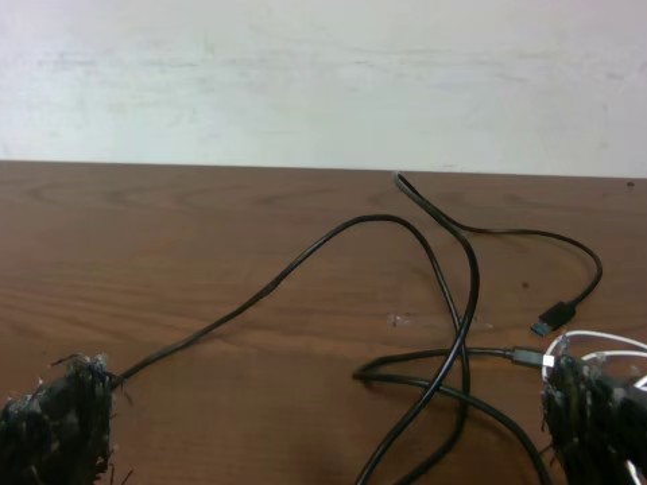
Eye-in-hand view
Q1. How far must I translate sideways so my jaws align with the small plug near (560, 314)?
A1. Best guess: 19 cm to the right.

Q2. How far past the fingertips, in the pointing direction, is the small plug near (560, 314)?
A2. About 22 cm, forward only.

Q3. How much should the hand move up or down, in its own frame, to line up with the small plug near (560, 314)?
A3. You'd move 13 cm down.

